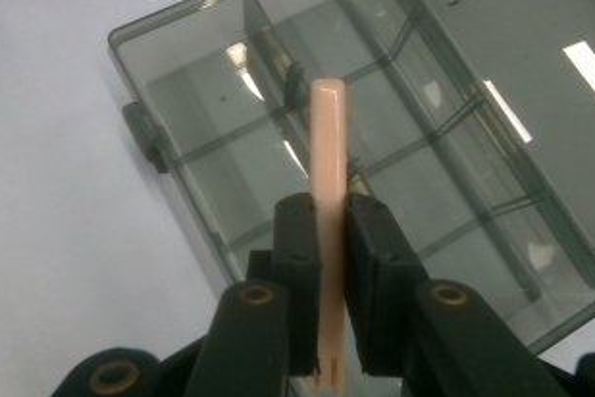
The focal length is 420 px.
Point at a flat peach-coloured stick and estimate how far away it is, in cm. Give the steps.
Location: (324, 172)
Endpoints: (328, 79), (328, 388)
Apparent size = 388 - 79 = 309 px
Physical size ≈ 6.5 cm
Distance = focal length * physical size / apparent size = 420 * 6.5 / 309 = 8.8 cm
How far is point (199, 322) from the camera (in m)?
0.190
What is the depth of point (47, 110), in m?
0.207
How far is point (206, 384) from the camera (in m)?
0.050
